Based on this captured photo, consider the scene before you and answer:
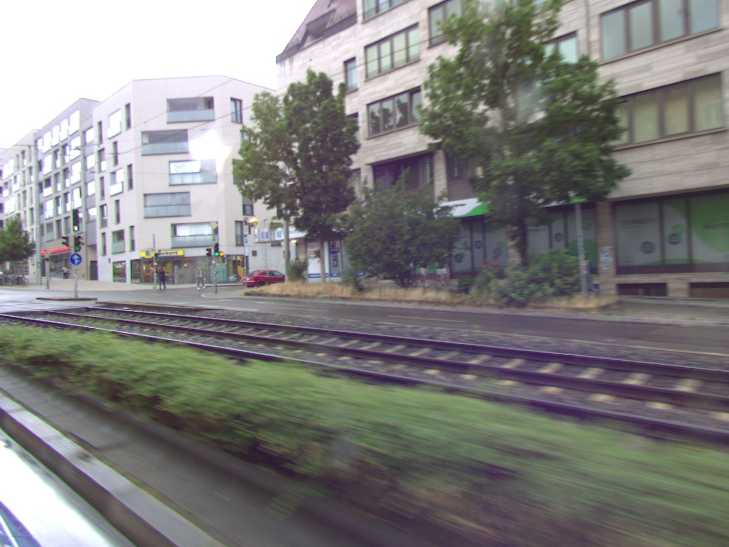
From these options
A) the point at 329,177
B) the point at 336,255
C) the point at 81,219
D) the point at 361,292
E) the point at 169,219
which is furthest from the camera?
the point at 81,219

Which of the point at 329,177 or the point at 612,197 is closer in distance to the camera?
the point at 612,197

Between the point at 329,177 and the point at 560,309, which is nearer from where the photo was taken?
the point at 560,309

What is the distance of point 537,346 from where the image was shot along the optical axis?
30.1ft

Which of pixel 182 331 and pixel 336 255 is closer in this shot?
pixel 182 331

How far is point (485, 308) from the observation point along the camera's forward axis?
55.4 feet

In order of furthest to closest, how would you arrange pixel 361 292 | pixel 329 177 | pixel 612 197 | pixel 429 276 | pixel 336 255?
pixel 336 255
pixel 429 276
pixel 329 177
pixel 361 292
pixel 612 197

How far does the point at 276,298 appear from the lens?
82.8 feet

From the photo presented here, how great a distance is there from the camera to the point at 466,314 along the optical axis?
17.3 m

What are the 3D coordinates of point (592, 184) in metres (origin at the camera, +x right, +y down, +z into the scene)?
(7.23, -2.72, 15.60)

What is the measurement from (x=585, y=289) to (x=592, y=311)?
1095mm

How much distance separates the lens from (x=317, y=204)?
23.7 metres

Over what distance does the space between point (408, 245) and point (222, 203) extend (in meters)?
32.9

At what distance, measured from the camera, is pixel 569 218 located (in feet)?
67.5

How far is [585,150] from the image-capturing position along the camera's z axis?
47.6 feet

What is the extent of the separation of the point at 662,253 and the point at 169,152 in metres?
43.6

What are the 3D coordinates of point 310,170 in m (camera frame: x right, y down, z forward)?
(-2.45, -4.58, 23.49)

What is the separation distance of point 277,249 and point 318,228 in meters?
28.2

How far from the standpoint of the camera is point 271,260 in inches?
2033

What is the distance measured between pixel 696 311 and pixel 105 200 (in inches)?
2179

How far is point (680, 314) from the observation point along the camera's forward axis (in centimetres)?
1319

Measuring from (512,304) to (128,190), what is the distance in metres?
44.6

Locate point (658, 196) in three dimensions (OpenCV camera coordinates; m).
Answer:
(10.88, -2.77, 18.08)
